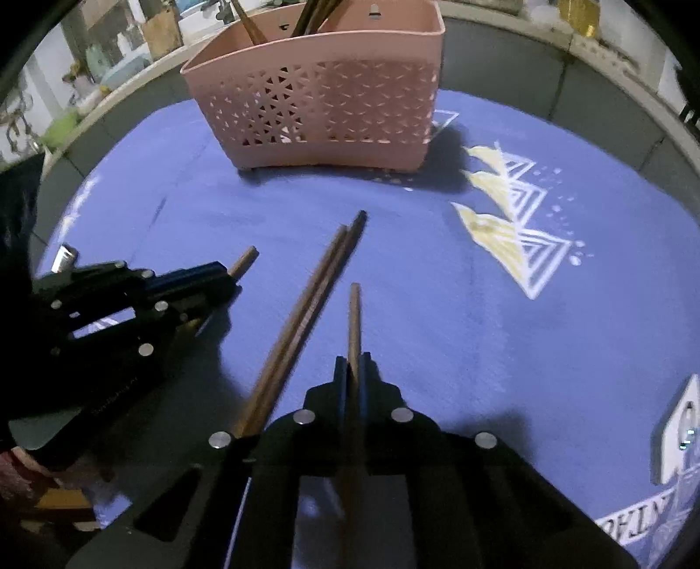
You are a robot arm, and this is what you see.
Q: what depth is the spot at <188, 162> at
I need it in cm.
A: Around 21.4 centimetres.
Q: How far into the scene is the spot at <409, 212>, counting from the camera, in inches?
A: Its depth is about 6.2 inches.
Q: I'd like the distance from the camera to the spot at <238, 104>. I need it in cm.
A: 13.8 centimetres or so.
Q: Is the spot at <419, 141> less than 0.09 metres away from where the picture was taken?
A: no
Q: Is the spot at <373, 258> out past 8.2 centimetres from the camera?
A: yes
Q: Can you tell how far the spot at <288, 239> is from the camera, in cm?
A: It's roughly 15.8 centimetres from the lens.
